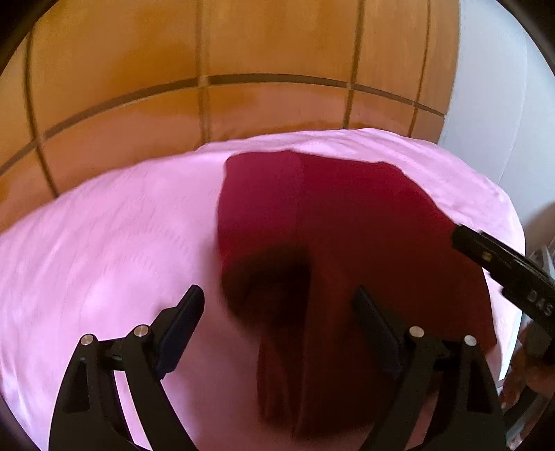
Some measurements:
Where in the image can you see a pink bedcover? -> [104, 243]
Estimate the distance that separates pixel [248, 86] and pixel [277, 93]. (Unit: millimetres) Number only. -> 65
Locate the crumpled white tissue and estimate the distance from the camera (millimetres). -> no crumpled white tissue in view
